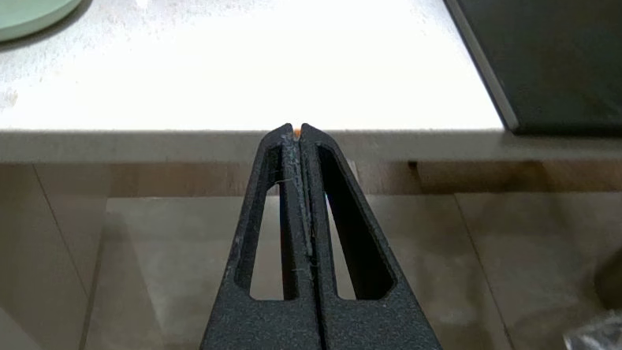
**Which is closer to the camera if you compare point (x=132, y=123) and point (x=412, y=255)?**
point (x=132, y=123)

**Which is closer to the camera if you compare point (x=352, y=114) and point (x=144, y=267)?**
point (x=352, y=114)

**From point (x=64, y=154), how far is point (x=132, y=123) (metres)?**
0.063 m

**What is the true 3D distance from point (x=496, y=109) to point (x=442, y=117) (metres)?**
0.047 m

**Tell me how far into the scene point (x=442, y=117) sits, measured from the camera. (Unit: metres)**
0.440 m

